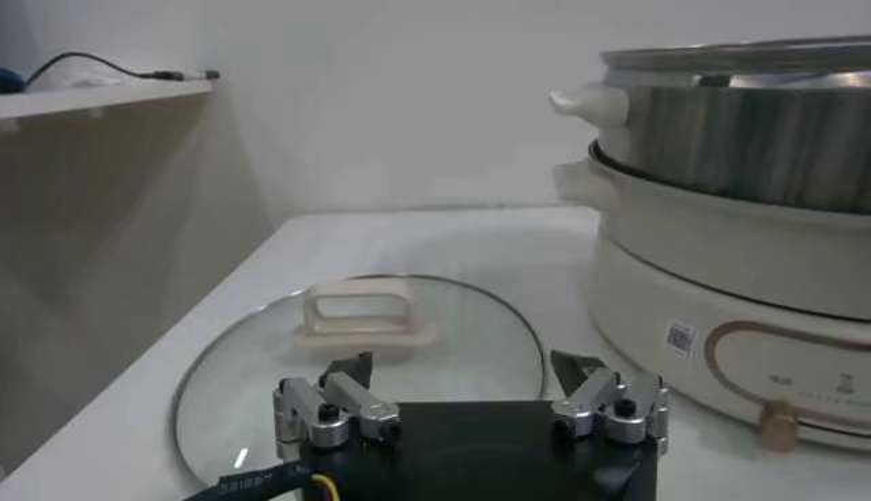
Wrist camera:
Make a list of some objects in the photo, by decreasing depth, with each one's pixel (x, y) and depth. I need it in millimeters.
1. glass pot lid: [429, 338]; 339 mm
2. white electric cooker: [730, 185]; 234 mm
3. stainless steel steamer pot: [783, 123]; 208 mm
4. glass pot lid: [824, 55]; 190 mm

